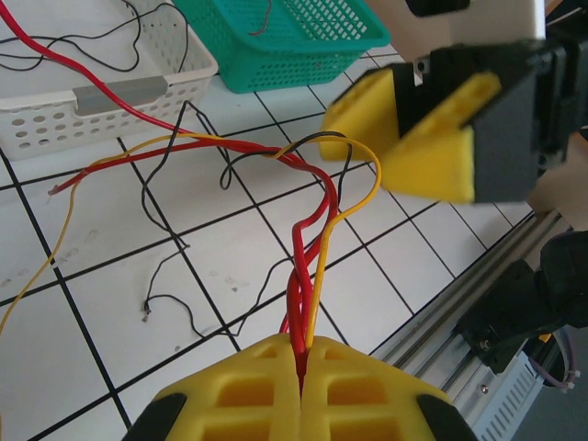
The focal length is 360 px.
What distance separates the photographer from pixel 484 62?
0.174 m

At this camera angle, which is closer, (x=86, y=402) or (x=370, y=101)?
(x=370, y=101)

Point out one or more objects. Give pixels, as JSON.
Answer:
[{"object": "cables", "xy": [332, 205]}]

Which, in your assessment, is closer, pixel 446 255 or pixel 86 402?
pixel 86 402

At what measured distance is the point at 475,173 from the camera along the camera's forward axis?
0.483 feet

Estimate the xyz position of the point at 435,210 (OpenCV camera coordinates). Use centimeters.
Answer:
(21.0, -1.7, 53.4)

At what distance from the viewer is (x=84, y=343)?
0.280m

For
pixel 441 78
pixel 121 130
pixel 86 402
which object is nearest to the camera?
pixel 441 78

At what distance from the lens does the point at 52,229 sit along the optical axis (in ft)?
1.022

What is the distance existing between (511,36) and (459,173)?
81 mm

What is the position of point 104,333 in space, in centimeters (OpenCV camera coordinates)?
(-15.0, 8.9, 28.8)

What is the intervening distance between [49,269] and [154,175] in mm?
133

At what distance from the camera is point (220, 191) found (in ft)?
1.314

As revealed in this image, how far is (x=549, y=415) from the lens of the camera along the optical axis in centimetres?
42.7

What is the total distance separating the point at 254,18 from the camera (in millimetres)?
587

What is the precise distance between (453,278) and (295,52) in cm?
35.2

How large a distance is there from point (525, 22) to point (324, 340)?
0.173 meters

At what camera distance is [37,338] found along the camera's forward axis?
0.269m
